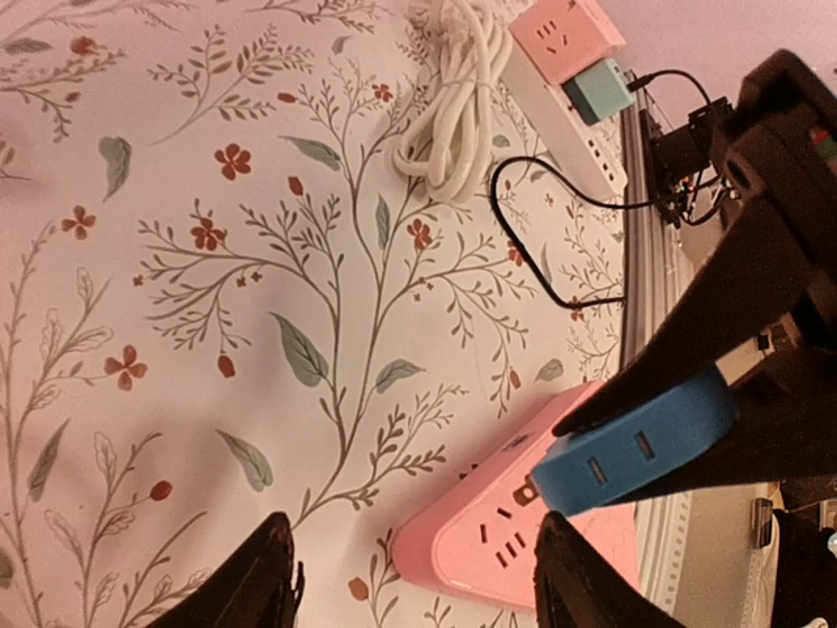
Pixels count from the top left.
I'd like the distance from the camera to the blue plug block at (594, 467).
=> ~93 mm.
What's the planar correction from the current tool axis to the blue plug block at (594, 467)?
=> 41 mm to the right, 14 mm up.
